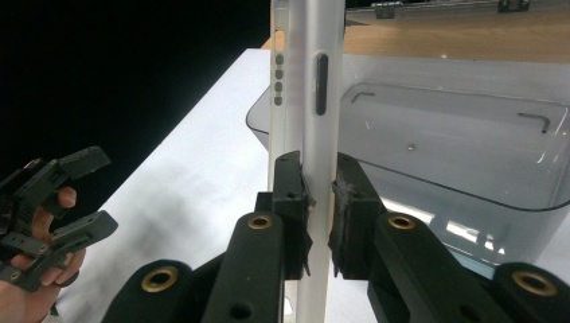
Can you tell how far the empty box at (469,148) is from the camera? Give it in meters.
0.266m
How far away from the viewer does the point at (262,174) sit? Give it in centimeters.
35.9cm
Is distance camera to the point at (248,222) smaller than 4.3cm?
no
